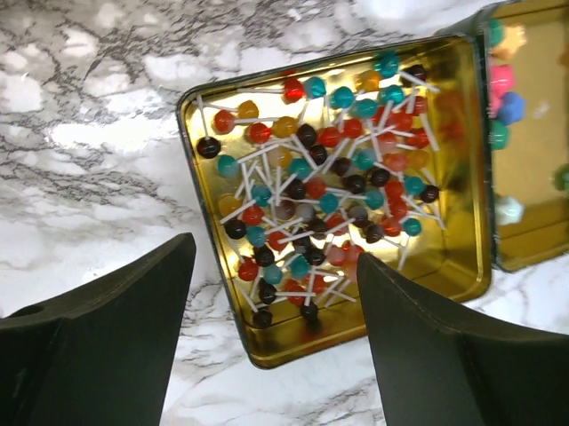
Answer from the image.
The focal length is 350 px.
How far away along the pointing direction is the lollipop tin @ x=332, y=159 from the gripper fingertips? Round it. roughly 10 cm
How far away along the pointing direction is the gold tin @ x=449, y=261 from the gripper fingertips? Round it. roughly 7 cm
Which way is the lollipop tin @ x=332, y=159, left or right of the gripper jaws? right
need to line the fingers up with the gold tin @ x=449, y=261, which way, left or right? right
